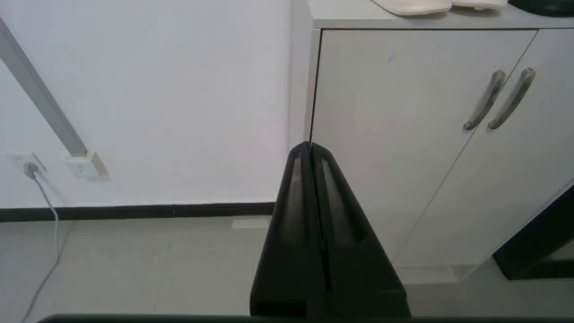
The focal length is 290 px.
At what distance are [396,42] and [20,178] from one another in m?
0.92

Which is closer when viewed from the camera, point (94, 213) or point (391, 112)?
point (391, 112)

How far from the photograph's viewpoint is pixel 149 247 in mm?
818

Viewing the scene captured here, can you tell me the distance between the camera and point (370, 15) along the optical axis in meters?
0.28

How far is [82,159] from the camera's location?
2.234ft

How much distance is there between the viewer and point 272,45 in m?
0.54

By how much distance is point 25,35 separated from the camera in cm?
50.6

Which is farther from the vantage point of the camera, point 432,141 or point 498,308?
point 498,308

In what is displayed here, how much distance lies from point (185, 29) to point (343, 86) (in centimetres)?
34.6

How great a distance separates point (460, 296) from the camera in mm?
773

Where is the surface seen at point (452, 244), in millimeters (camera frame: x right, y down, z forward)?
(354, 168, 619)

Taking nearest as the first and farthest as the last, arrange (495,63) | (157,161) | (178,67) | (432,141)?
(495,63), (432,141), (178,67), (157,161)

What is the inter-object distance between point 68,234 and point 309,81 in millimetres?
881

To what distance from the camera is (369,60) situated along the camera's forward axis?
303 mm

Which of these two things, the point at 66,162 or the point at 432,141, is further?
the point at 66,162

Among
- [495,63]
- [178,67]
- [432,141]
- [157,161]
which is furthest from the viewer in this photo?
[157,161]

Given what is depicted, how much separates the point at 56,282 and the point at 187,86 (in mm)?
632

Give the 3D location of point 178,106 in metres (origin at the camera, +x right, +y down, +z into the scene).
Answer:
(-0.230, -0.126, 0.620)

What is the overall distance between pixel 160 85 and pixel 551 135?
662 mm

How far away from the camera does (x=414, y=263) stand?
683 millimetres

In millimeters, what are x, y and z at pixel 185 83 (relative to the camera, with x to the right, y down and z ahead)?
(-203, -164, 585)

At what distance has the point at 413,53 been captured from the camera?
0.30 m

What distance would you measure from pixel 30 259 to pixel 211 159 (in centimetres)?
57.7
